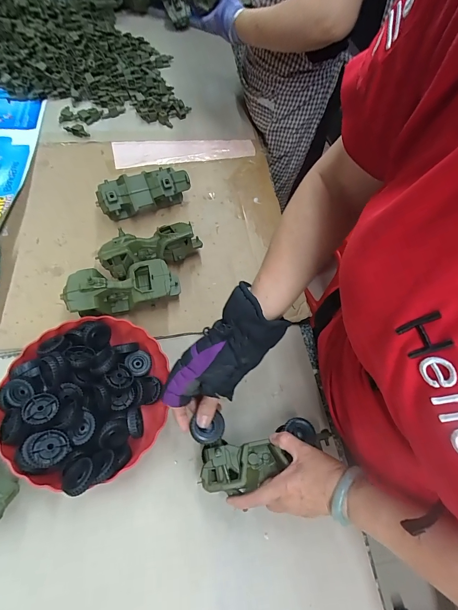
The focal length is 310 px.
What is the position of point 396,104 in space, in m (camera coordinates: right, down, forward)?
(0.111, -0.134, 0.210)

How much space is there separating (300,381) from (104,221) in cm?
52.5

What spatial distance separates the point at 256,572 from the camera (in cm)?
41.9

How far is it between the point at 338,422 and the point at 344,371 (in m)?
0.088

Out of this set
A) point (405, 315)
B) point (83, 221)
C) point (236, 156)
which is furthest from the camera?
point (236, 156)

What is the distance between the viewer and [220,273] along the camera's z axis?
63.2 cm

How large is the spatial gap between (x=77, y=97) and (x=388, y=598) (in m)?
1.798

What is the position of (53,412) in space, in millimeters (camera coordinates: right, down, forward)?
(-245, 150, 439)

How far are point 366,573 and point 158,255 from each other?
1.877ft

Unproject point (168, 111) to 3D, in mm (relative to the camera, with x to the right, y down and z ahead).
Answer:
(-166, -529, 862)

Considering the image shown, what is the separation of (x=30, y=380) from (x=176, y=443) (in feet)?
0.761

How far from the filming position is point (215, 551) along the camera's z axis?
1.419 feet

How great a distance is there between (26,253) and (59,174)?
9.26 inches

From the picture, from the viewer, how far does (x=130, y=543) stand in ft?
1.429

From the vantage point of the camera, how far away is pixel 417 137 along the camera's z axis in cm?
19.2

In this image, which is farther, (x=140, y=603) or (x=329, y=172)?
(x=140, y=603)

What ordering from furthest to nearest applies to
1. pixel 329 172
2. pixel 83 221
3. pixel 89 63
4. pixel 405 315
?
pixel 89 63
pixel 83 221
pixel 329 172
pixel 405 315

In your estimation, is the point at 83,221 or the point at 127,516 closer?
the point at 127,516

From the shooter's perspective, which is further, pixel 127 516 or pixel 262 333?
pixel 127 516

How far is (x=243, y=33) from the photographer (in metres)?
0.688

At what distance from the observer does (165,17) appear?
115.6 centimetres

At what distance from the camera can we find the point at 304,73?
2.388 feet

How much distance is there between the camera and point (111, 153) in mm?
790
